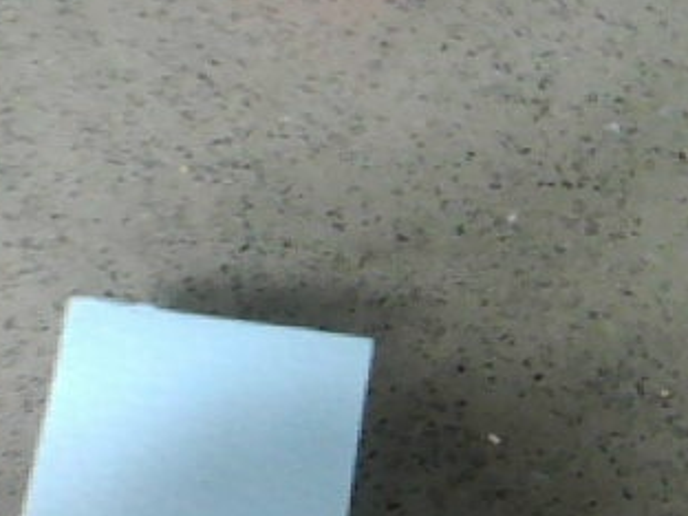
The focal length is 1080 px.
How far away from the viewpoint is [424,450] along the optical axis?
10.34 inches

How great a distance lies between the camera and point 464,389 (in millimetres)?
268

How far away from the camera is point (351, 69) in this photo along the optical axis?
0.295 metres

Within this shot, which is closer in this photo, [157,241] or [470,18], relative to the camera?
[157,241]

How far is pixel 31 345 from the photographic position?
26.4 centimetres

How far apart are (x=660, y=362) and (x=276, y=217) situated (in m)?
0.100

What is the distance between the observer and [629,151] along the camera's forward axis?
0.959ft

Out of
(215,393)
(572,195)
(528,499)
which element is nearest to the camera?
(215,393)

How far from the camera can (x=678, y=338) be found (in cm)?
27.6

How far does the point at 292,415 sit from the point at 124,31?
0.139 meters

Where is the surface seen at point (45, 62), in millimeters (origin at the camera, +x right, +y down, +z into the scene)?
(-81, -53, 290)

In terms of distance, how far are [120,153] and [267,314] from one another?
59mm

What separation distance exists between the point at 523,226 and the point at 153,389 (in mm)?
119

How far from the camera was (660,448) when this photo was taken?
267 millimetres

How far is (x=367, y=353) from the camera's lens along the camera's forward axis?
0.208 meters

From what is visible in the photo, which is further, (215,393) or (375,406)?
(375,406)

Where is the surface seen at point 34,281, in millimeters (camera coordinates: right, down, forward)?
(-78, 6, 269)

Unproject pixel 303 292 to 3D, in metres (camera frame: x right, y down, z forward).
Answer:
(-0.010, 0.009, 0.273)

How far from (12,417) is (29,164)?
0.068m

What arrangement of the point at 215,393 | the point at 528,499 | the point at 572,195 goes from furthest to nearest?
the point at 572,195 > the point at 528,499 > the point at 215,393

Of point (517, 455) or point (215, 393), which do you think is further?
point (517, 455)

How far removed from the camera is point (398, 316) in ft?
0.896

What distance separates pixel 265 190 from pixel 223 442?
3.81 inches
